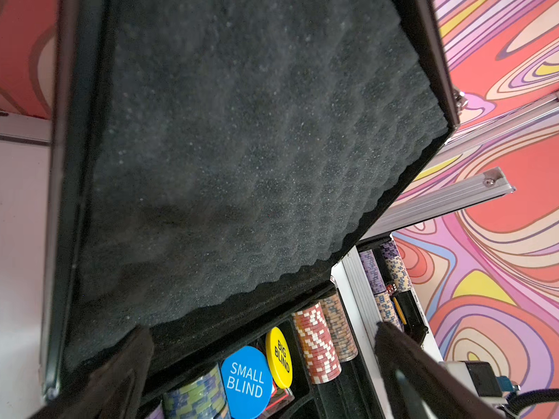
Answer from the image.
What is the distance between the camera and the yellow button seen at column 279, row 357 in cm? No need to be exact. Digits only. -> 23
Camera-to-surface at column 265, row 39 range in cm? No need to be exact. Digits only. -> 7
Checking: how far is the blue button seen at column 246, row 380 from my camera right now in cm? No need to be exact. Digits only. -> 20
